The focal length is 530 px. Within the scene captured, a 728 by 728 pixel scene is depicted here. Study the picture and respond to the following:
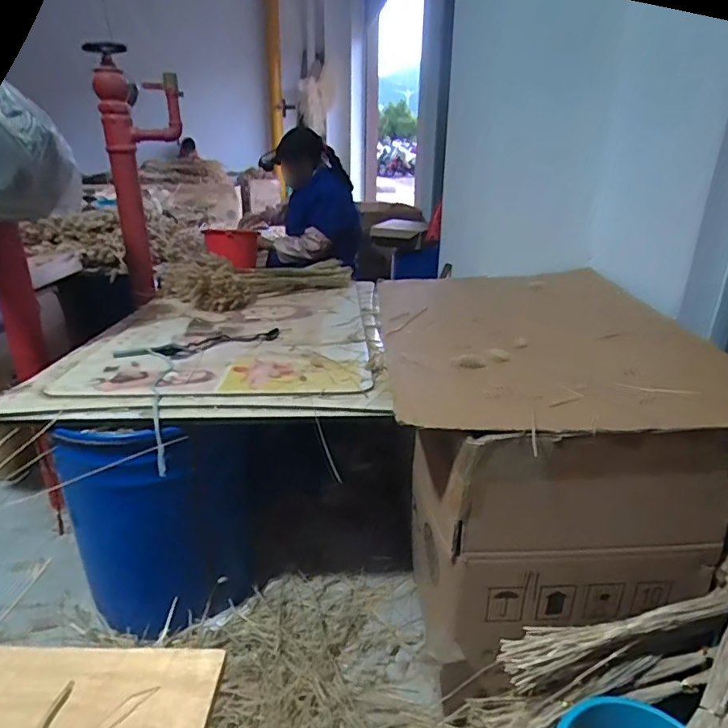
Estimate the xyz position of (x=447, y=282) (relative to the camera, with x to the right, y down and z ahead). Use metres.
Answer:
(0.206, -0.202, 1.315)

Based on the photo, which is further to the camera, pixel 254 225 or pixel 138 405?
pixel 254 225

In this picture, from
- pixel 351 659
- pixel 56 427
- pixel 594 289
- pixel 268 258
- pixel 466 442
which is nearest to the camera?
pixel 466 442

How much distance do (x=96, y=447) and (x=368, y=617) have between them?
634 mm

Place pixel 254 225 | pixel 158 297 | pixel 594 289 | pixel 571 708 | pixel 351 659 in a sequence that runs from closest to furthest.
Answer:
1. pixel 571 708
2. pixel 351 659
3. pixel 594 289
4. pixel 158 297
5. pixel 254 225

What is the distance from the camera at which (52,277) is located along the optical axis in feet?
5.952

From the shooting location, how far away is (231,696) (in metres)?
0.888

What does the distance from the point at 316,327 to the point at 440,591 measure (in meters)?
0.766

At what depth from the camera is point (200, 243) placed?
227.1 centimetres

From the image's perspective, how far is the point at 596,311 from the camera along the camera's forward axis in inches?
47.00

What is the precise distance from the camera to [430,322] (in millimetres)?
1101

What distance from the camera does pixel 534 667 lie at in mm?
729

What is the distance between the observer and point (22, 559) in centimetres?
124.9

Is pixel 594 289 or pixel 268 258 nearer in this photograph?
pixel 594 289

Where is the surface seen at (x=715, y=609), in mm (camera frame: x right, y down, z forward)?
(469, 327, 706)

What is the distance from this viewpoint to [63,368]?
3.568 ft

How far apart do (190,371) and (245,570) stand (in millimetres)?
453

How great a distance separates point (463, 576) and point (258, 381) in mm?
499

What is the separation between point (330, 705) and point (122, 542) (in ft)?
1.550

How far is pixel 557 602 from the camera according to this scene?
78.6cm

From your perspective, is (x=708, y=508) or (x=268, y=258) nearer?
(x=708, y=508)

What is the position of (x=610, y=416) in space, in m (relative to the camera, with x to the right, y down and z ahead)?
(0.326, 0.069, 0.700)

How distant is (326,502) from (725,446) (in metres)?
0.972
